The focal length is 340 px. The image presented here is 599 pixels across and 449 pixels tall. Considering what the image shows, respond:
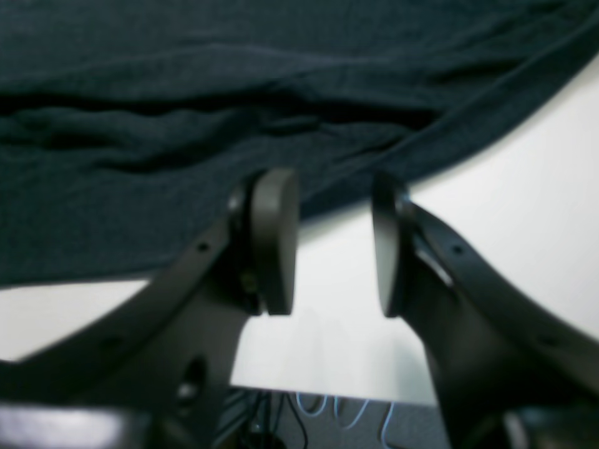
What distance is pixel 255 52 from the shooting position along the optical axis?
19.9 cm

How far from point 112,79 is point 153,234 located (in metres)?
0.091

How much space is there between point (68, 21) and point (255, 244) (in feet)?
0.849

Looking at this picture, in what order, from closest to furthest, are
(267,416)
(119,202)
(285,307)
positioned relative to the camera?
(285,307)
(119,202)
(267,416)

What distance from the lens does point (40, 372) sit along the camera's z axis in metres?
0.053

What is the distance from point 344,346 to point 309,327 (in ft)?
0.060

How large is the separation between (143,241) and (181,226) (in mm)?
21

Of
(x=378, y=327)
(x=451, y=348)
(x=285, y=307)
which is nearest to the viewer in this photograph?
(x=451, y=348)

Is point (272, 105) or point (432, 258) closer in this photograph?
point (432, 258)

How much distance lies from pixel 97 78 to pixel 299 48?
0.116 m

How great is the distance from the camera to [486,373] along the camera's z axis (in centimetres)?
5.9

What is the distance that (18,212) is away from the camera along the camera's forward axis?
201 mm

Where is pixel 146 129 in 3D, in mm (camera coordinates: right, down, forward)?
(-82, -52, 195)

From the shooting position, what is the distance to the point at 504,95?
174mm

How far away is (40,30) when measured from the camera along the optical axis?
0.246 meters

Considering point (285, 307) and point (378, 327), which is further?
point (378, 327)

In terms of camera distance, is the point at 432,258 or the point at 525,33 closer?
the point at 432,258

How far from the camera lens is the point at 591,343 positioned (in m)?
0.050

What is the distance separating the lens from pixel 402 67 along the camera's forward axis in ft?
0.622

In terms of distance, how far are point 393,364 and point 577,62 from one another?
19.1cm

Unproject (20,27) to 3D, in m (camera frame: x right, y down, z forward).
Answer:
(-0.190, -0.136, 0.250)

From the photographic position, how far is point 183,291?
2.76 inches

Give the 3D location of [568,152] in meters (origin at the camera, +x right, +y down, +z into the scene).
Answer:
(0.143, -0.038, 0.168)
